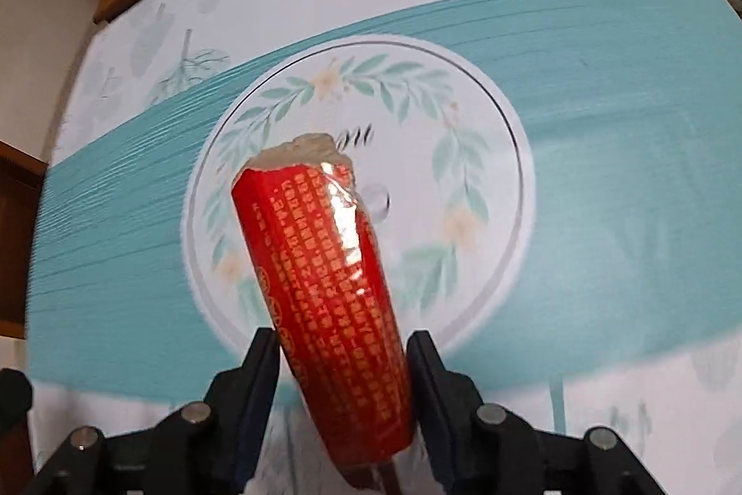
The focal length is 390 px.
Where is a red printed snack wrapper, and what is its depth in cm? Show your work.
Location: (329, 303)
Edge pixels: (279, 338), (390, 303)
Apparent size = √((390 - 279)² + (338 - 303)²) = 116 px
Real size ≈ 2.7 cm
Distance from the camera = focal length · real size / apparent size = 390 · 2.7 / 116 = 9.1 cm
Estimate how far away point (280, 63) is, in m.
0.241
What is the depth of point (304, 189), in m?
0.090
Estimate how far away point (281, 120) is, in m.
0.227
